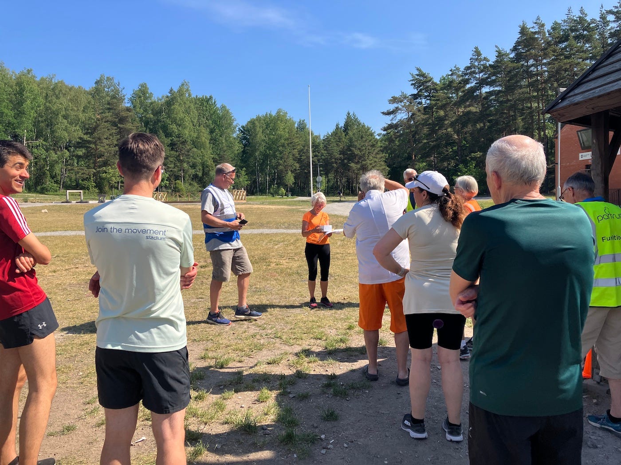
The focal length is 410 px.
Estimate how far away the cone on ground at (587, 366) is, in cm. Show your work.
Opposite edges: (590, 349), (590, 379)
Actual size: about 28.1 cm
Size in pixels = 379 - 349 = 30 px
Depth = focal length * actual size / size in pixels = 410 * 28.1 / 30 = 384.0 cm
